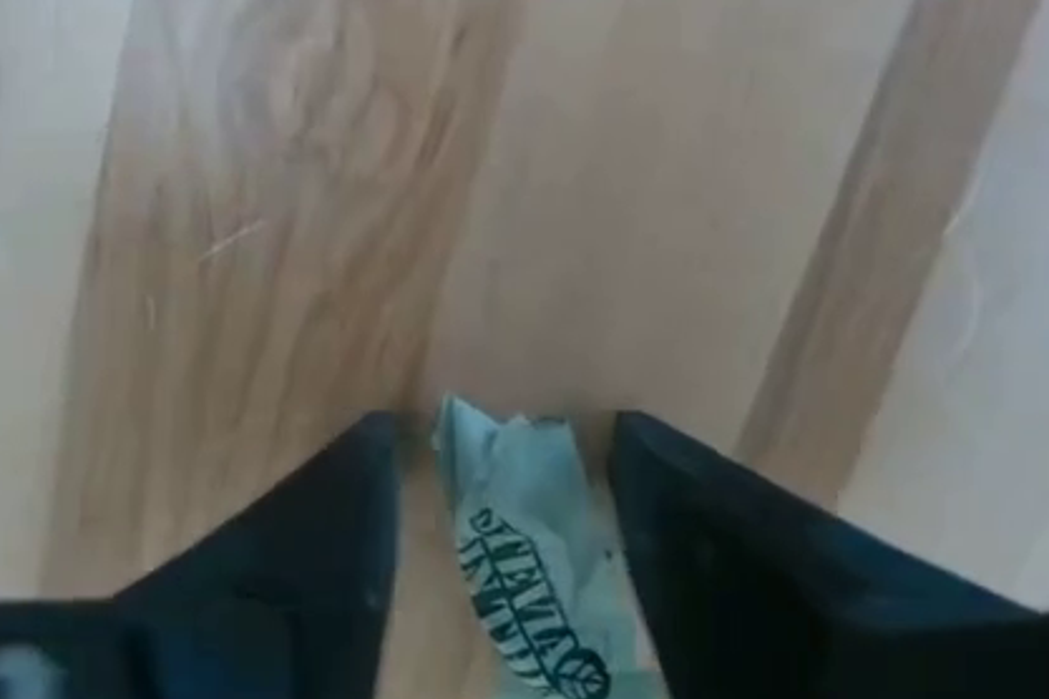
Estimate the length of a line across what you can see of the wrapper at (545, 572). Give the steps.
Physical span ≈ 2.0 cm
Endpoints: (468, 588), (618, 558)
Apparent span = √((618 - 468)² + (588 - 558)²) = 153 px
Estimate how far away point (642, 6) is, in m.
0.091
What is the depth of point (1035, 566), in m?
0.104
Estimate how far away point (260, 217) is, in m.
0.100
